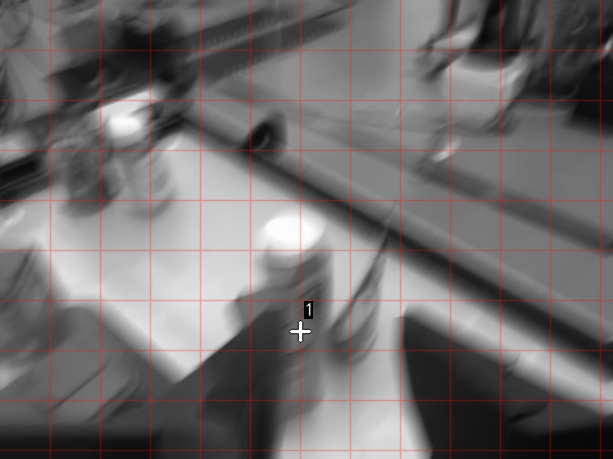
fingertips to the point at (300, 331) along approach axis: 17 centimeters
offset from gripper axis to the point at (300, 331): 1 centimeter to the left; 10 centimeters down
